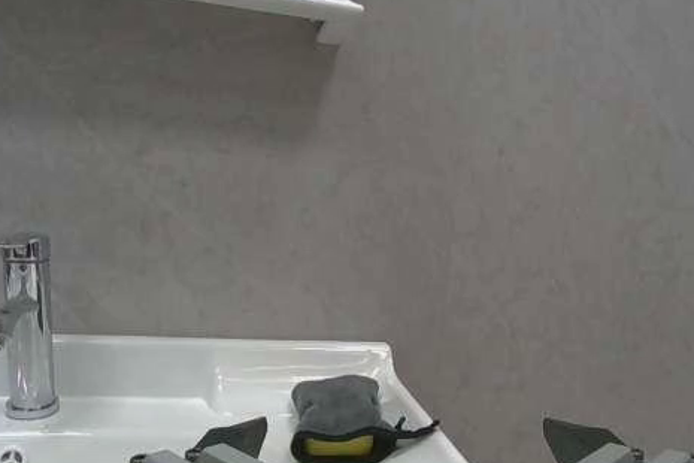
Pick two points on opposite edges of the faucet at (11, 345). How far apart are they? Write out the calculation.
Real size ~ 19.1 cm
Edges: (5, 237), (16, 419)
Size in the image = sqrt((16 - 5)**2 + (419 - 237)**2) = 182 px
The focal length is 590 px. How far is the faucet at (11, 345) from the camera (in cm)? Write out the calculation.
Depth = focal length * real size / size in the image = 590 * 19.1 / 182 = 61.9 cm
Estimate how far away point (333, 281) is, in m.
0.750
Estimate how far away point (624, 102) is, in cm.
80.4
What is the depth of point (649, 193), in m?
0.838
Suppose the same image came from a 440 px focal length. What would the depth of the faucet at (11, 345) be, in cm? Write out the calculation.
Depth = focal length * real size / size in the image = 440 * 19.1 / 182 = 46.2 cm
